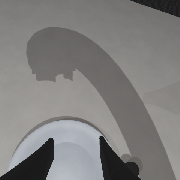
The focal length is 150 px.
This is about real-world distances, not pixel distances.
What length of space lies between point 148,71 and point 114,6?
359mm

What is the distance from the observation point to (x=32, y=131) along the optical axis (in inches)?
13.95

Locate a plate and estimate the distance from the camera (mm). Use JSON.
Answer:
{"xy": [68, 150], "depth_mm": 342}

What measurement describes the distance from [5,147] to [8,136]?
0.022 meters

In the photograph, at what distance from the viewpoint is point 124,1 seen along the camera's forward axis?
716 mm

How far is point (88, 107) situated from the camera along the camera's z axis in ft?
1.336

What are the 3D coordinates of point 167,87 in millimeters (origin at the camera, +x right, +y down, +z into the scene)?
(243, -8, 486)

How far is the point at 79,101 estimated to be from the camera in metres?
0.412

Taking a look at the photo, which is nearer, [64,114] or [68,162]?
[68,162]

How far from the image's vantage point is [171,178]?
0.349 meters

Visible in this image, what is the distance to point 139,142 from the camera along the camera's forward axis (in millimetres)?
380

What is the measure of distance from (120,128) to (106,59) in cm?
22.9

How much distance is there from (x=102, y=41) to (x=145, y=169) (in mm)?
416

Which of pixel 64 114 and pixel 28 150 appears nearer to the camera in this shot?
pixel 28 150

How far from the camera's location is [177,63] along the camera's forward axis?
55.1 centimetres

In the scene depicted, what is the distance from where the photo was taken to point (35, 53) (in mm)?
473

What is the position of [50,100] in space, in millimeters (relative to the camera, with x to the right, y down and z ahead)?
(-102, 28, 401)
